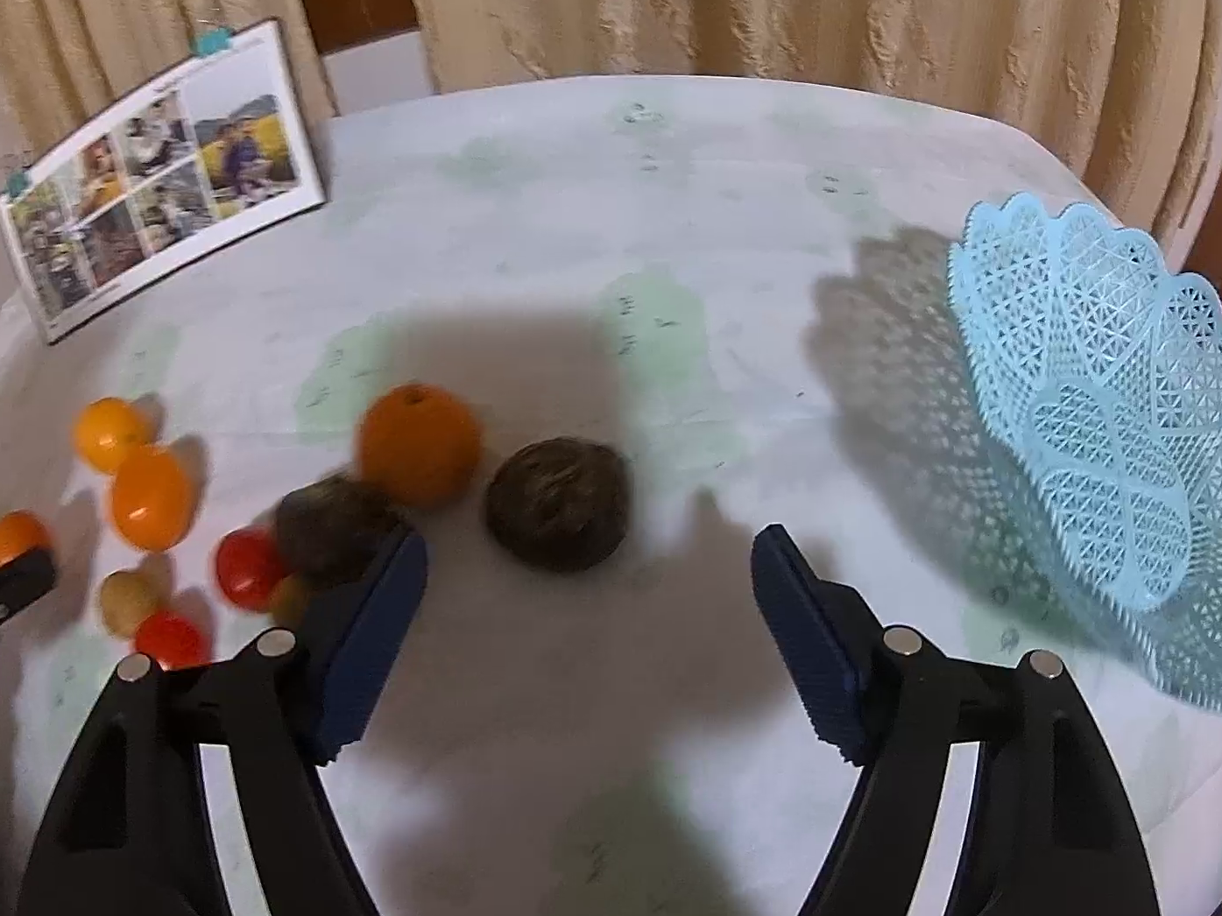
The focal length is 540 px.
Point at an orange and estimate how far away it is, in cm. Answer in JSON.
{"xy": [417, 446], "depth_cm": 14.4}
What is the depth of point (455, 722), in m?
0.118
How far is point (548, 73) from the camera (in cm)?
55.4
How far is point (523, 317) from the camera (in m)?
0.215
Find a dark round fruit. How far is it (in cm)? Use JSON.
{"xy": [557, 503], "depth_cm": 13.7}
